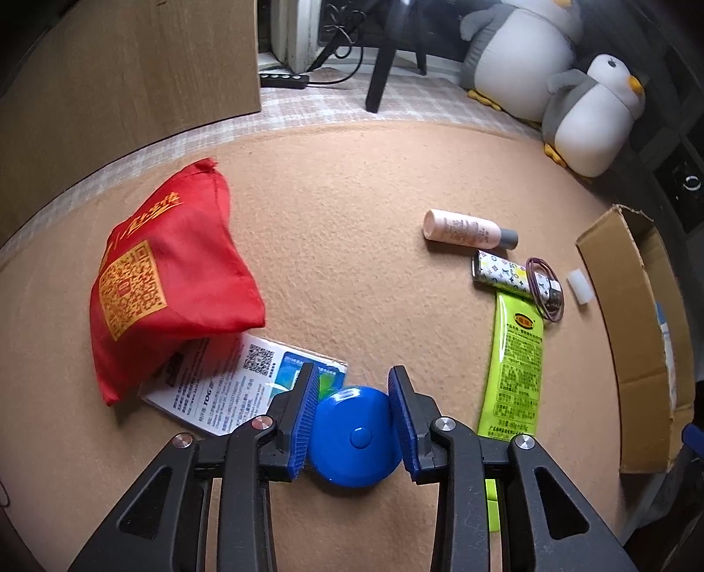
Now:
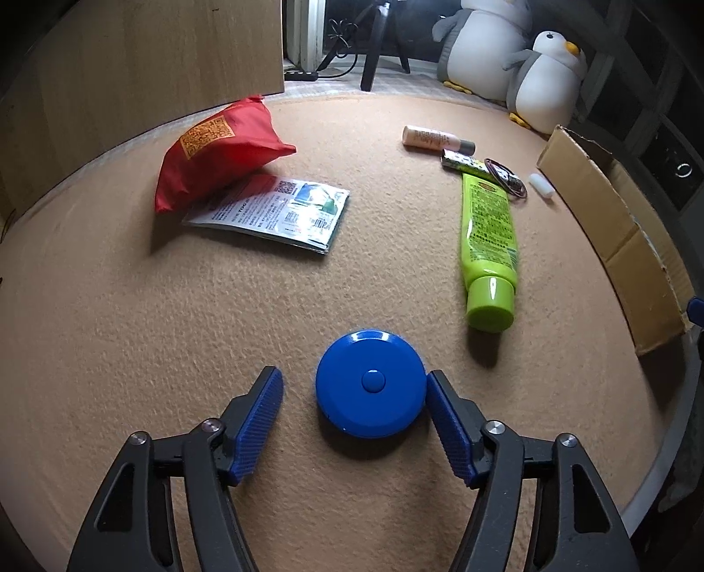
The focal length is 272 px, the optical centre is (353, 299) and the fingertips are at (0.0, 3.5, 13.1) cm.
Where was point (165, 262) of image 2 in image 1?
[137, 440]
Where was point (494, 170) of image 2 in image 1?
[536, 283]
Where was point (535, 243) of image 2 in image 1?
[554, 392]
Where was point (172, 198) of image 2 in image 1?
[114, 386]
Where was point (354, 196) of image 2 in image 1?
[353, 365]
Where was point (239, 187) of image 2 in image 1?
[197, 347]
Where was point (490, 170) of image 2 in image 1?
[531, 286]
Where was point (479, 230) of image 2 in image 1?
[501, 418]
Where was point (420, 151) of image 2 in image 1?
[446, 250]
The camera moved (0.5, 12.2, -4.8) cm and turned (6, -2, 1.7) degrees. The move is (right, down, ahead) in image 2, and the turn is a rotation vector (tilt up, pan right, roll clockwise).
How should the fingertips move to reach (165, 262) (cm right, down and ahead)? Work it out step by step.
Match in image 1: (137, 440)
Lens distortion: too large to triangulate
Depth by eye ≈ 14.6 cm
Right of the camera ≈ -12.4 cm
Down from the camera ≈ -2.5 cm
From the fingertips = (right, down, depth) - fingertips = (-12.4, -2.5, 14.6) - (0.0, 3.5, 13.1) = (-12.4, -6.0, 1.5) cm
Between the fingers? no
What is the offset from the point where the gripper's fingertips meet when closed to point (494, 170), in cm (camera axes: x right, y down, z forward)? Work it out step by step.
Match in image 1: (536, 283)
Lens distortion: too large to triangulate
Depth by eye ≈ 20.3 cm
Right of the camera ≈ 12.9 cm
Down from the camera ≈ -11.9 cm
From the fingertips = (right, down, depth) - fingertips = (12.9, -11.9, 20.3) - (0.0, 3.5, 13.1) = (12.9, -15.4, 7.2) cm
Between the fingers? no
